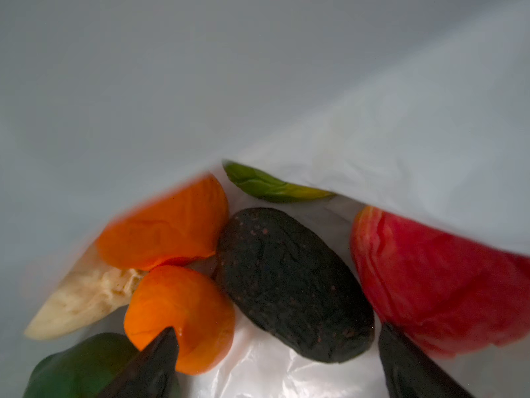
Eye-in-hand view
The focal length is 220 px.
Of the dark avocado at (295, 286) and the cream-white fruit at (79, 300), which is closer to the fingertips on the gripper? The dark avocado.
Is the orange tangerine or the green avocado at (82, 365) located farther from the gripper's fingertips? The green avocado.
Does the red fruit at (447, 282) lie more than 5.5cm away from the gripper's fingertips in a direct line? Yes.
